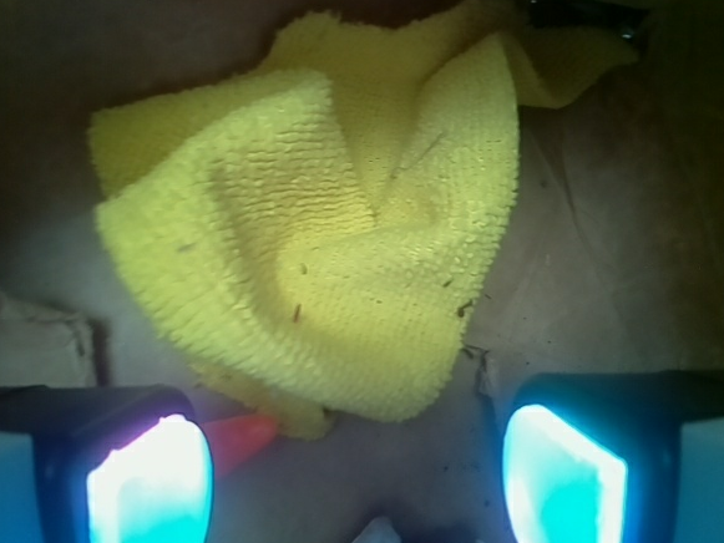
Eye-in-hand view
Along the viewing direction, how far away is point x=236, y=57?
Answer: about 96 millimeters
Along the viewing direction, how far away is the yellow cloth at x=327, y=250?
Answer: about 88 millimeters
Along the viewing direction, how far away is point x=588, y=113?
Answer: about 118 millimeters
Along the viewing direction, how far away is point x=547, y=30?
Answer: about 95 millimeters
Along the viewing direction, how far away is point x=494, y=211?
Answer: about 83 millimeters
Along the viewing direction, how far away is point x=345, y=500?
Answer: about 109 millimeters
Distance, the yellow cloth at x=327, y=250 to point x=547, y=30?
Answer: about 75 millimeters
